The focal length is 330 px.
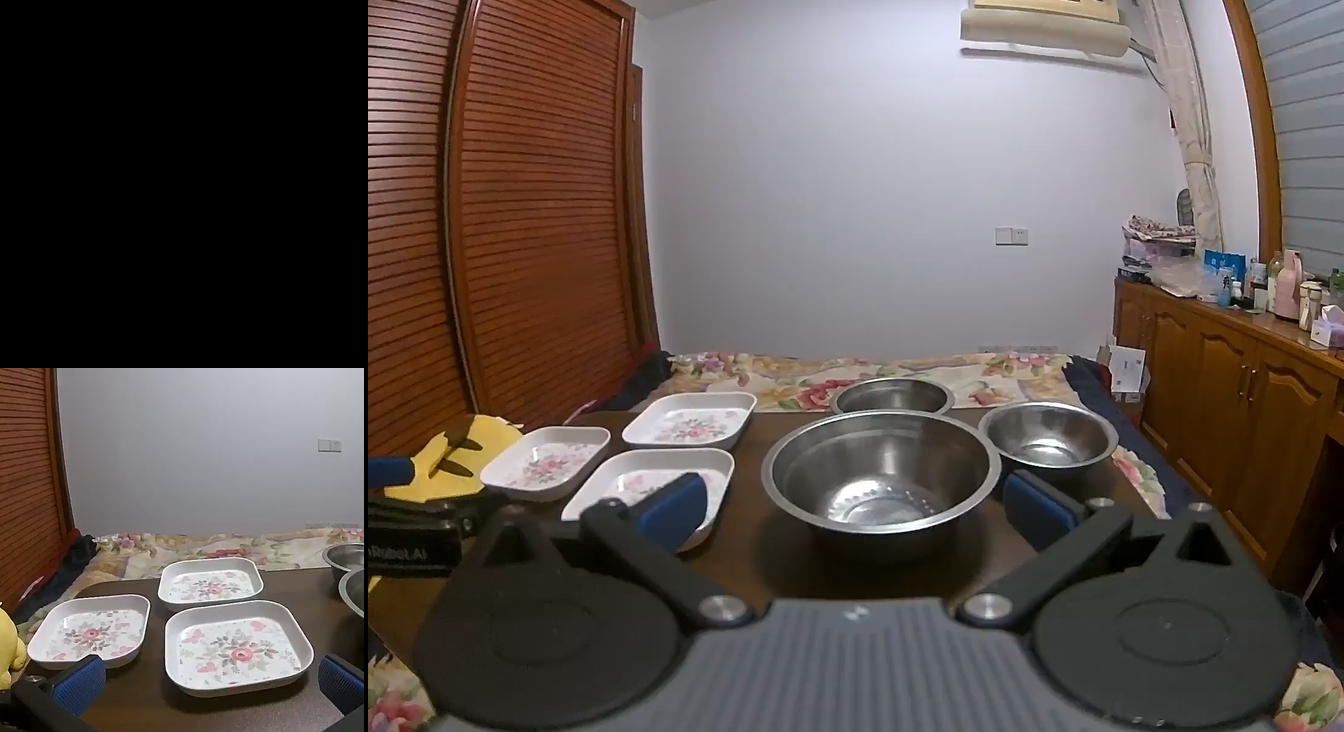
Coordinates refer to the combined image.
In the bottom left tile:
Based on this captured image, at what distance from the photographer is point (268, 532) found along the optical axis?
7.700 feet

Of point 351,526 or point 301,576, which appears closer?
point 301,576

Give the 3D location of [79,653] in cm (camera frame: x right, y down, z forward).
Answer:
(-13.0, 12.5, 38.5)

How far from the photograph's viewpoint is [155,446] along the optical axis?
88.43 inches

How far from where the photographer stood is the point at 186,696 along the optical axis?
0.977 ft

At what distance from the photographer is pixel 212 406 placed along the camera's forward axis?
2.11m

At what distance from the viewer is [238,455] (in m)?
2.20

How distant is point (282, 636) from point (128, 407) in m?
2.18

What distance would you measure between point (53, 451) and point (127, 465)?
39.93 inches

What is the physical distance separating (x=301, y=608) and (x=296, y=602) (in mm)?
20

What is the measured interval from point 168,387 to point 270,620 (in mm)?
2098

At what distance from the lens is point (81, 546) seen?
4.554 feet

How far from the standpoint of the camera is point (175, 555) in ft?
4.79

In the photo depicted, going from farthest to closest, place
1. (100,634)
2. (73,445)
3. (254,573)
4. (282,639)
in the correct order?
1. (73,445)
2. (254,573)
3. (100,634)
4. (282,639)

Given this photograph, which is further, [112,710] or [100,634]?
[100,634]

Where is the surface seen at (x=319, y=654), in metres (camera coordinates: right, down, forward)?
(0.150, 0.114, 0.328)

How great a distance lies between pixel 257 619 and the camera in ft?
1.34

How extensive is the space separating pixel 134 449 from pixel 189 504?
564 mm

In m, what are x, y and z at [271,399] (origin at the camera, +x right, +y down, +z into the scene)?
(0.581, -1.042, 2.049)

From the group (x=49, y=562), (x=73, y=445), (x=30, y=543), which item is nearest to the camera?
(x=30, y=543)

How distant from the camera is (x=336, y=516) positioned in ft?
7.36

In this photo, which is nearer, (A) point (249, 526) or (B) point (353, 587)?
(B) point (353, 587)

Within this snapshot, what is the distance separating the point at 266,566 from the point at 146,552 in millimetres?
532
